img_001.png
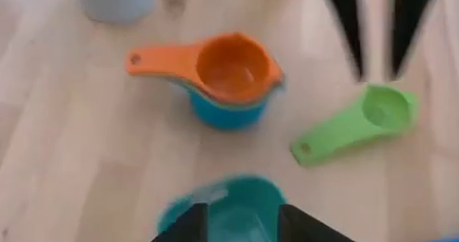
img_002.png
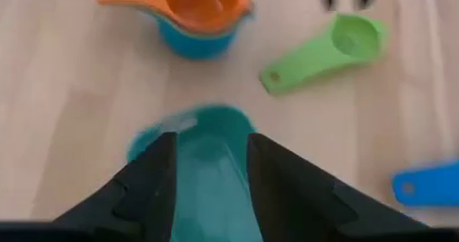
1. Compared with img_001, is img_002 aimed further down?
Yes.
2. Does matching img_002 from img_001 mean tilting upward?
No.
